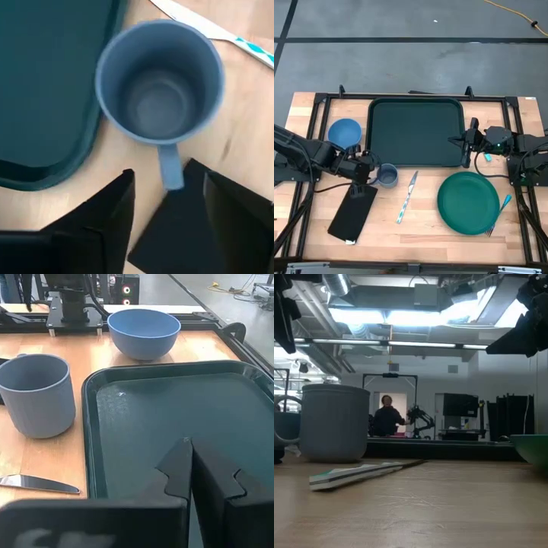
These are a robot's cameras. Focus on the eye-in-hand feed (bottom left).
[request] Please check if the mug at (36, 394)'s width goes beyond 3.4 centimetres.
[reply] yes
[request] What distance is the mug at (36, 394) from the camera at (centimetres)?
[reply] about 28.1 centimetres
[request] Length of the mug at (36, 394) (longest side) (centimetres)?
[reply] about 11.6 centimetres
